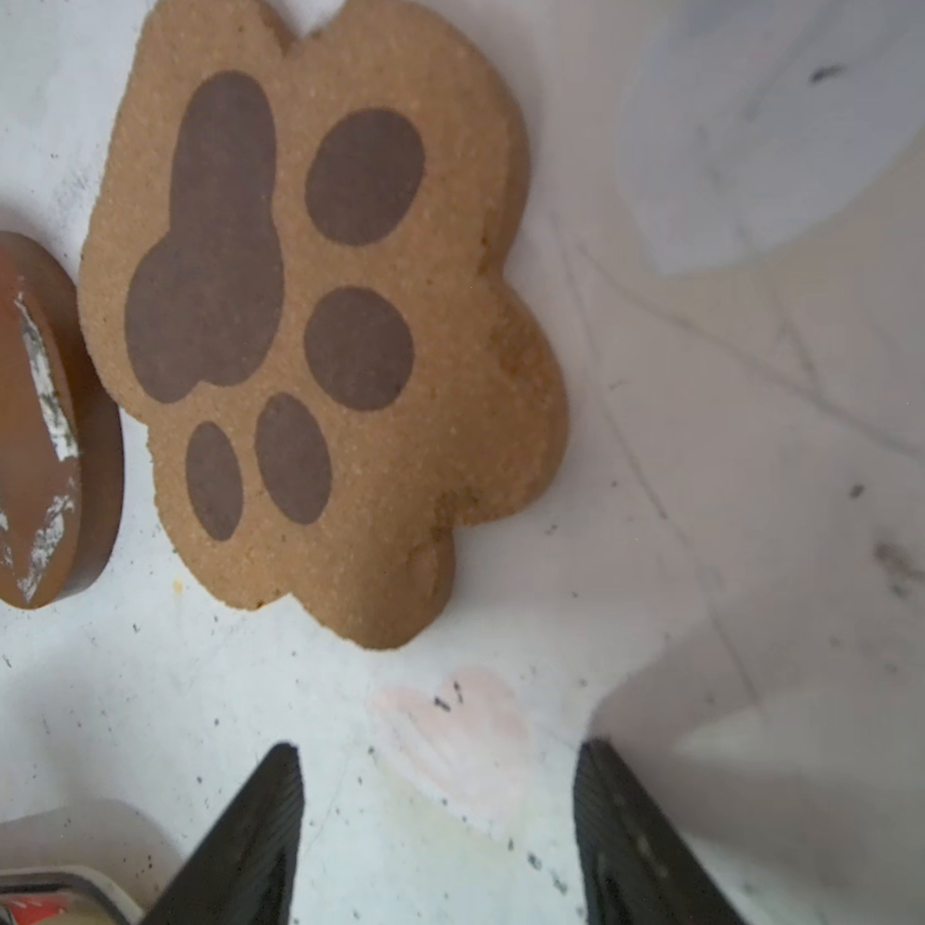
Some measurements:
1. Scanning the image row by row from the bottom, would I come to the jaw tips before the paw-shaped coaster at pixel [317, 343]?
Yes.
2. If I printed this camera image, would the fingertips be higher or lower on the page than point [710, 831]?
Higher.
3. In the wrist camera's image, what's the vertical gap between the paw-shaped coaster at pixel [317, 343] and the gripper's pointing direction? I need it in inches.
2 inches up.
